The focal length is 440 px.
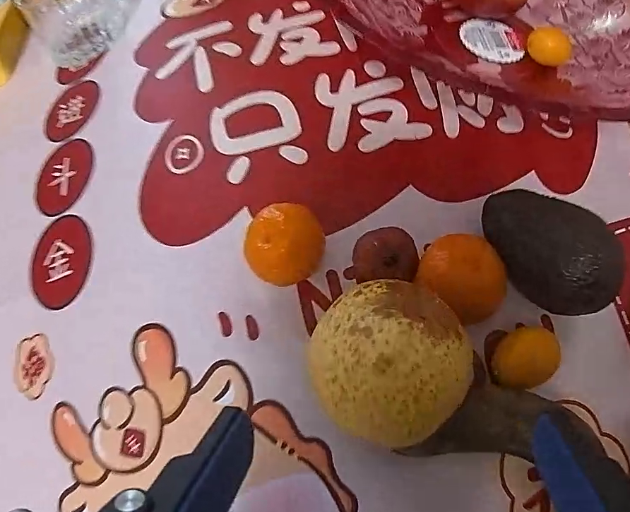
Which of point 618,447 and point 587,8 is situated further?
point 587,8

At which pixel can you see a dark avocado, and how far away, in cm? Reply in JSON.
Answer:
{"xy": [554, 251], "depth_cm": 17.8}

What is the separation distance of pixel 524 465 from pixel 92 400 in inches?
9.38

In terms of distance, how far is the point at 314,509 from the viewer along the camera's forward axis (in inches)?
7.34

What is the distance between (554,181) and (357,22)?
0.155 metres

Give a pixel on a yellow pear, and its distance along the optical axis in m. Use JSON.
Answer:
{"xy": [389, 363], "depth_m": 0.144}

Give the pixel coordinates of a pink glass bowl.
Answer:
[603,34]

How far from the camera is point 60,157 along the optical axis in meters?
0.283

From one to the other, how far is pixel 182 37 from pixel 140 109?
80 millimetres

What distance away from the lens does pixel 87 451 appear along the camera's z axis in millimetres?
204

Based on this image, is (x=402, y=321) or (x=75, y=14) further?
(x=75, y=14)

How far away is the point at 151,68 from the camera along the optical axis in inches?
12.11

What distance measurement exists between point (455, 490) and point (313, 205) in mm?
171

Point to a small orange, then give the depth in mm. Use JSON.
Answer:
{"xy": [548, 45], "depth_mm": 259}

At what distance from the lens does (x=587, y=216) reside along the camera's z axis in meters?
0.182

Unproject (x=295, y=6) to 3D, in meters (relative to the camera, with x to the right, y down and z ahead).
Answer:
(-0.024, -0.209, 0.323)

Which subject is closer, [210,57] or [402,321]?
[402,321]

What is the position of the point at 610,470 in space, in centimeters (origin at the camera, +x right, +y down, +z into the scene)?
(6.4, 4.7, 7.0)

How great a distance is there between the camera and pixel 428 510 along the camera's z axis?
181mm

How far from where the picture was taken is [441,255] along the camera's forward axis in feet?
0.637

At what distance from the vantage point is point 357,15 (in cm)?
22.8
